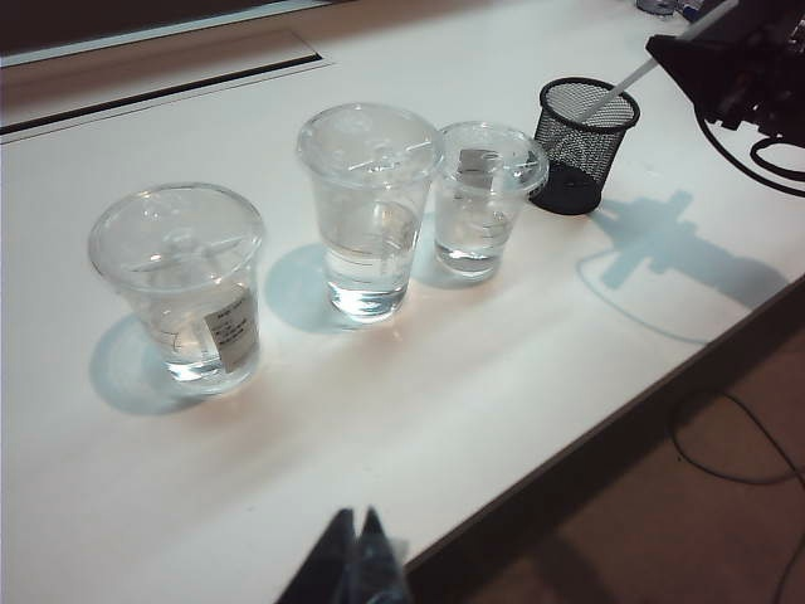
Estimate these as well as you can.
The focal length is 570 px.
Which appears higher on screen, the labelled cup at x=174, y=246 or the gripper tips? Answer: In the image, the labelled cup at x=174, y=246 appears higher than the gripper tips.
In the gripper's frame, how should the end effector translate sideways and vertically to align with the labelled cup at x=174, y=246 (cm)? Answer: Shift 12.8 cm to the left and 4.9 cm down.
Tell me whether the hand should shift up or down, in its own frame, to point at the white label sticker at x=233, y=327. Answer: The gripper should go down.
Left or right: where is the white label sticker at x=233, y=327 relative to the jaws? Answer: The answer is left.
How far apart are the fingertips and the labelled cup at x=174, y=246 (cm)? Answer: Close to 27.0 cm.
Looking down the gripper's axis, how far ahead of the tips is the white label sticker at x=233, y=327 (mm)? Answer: I'd say 239 mm.
